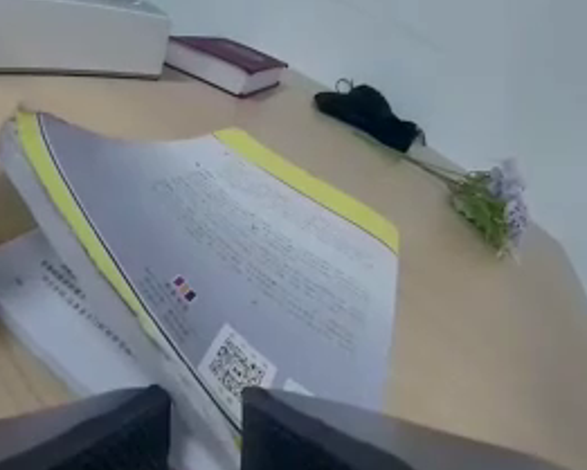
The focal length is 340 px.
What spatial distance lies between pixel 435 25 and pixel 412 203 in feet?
1.836

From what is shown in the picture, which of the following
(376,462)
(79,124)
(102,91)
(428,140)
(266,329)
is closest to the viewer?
(376,462)

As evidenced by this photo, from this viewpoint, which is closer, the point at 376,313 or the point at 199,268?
the point at 199,268

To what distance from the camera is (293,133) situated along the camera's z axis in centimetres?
45.0

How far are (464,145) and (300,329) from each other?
0.805 metres

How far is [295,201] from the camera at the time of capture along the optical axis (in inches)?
10.73

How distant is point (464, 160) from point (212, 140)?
73.3 centimetres

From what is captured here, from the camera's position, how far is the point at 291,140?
1.392ft

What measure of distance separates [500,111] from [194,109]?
71.6cm

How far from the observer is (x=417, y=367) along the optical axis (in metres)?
0.212

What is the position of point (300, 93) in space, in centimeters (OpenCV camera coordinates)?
(2.1, -28.8, 67.2)

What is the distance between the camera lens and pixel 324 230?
0.258 meters

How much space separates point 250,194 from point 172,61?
353 mm

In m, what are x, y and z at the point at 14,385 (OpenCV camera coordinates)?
(-0.102, 0.060, 0.095)

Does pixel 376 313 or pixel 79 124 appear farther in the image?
pixel 79 124

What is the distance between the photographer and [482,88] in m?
0.740

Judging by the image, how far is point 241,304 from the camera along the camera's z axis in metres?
0.164

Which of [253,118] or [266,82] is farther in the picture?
[266,82]

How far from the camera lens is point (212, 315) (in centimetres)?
15.0

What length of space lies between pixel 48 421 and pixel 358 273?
0.662 feet

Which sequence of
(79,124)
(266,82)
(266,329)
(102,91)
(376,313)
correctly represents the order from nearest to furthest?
(266,329)
(376,313)
(79,124)
(102,91)
(266,82)

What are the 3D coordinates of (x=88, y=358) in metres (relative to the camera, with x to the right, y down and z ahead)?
(-0.076, 0.049, 0.110)

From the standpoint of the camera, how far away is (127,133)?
266 mm
